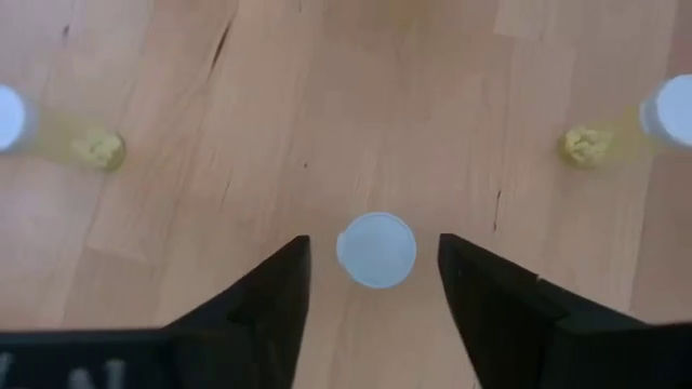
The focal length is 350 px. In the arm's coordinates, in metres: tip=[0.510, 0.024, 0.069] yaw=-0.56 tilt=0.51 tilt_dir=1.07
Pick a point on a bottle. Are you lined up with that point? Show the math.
Bottle: at (375, 249)
Where the gripper would land: (381, 254)
Offset right in the picture ≈ -0.002 m
Offset up in the picture ≈ 0.001 m
Picture right, in the arm's axes = (cos(yaw), sin(yaw)) = (cos(-0.56), sin(-0.56)) = (0.847, -0.531)
Picture up, in the arm's axes = (-sin(yaw), cos(yaw)) = (0.531, 0.847)
Move = offset right · picture right + offset up · picture up = -0.002 · (0.847, -0.531) + 0.001 · (0.531, 0.847) = (-0.001, 0.002) m
New position = tip + move = (0.510, 0.024) + (-0.001, 0.002) = (0.509, 0.026) m
Distance to move = √((-0.001)² + 0.002²) = 0.002 m
Lined up (within 0.02 m)? 0.002 < 0.02, so yes
